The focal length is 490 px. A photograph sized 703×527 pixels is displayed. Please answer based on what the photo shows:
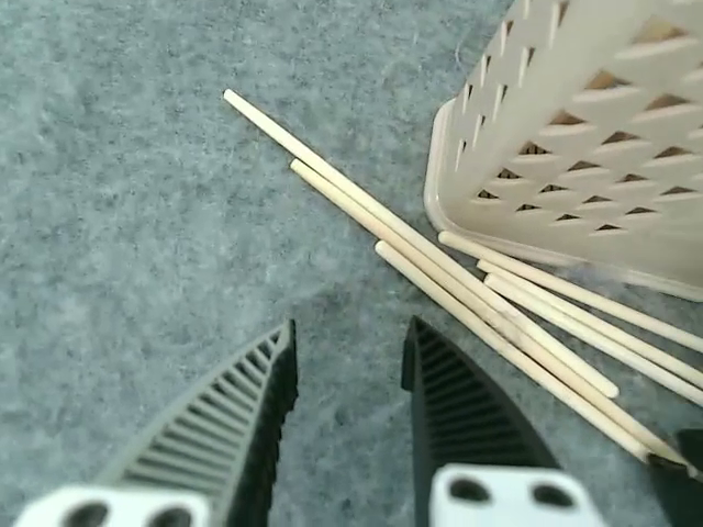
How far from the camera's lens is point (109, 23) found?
20.1 cm

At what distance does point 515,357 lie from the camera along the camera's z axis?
0.597 ft

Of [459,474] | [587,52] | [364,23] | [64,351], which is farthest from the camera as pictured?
[364,23]

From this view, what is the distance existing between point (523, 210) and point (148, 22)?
16.6cm

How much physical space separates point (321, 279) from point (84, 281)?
8.2cm

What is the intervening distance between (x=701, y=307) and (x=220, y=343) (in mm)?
187

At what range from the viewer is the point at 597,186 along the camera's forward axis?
146mm

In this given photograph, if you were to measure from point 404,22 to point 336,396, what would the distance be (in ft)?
0.535

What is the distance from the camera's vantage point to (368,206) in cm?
19.0

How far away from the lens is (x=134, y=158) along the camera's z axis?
187 mm

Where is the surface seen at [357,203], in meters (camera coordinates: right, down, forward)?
(0.003, -0.024, 0.190)

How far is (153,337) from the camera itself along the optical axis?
0.171 m

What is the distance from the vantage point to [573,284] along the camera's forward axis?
0.190 meters

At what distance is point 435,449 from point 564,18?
98 millimetres

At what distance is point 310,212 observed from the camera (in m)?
0.190

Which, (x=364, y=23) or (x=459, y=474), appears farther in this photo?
(x=364, y=23)

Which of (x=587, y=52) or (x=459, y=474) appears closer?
(x=459, y=474)

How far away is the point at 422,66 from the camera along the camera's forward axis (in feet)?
0.704

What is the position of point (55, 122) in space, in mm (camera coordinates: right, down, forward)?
(-111, -55, 187)

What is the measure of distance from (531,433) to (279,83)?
0.546 feet

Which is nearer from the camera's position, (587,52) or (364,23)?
(587,52)

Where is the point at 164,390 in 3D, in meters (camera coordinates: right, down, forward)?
(-0.063, 0.041, 0.167)

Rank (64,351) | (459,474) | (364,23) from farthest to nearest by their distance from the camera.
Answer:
1. (364,23)
2. (64,351)
3. (459,474)
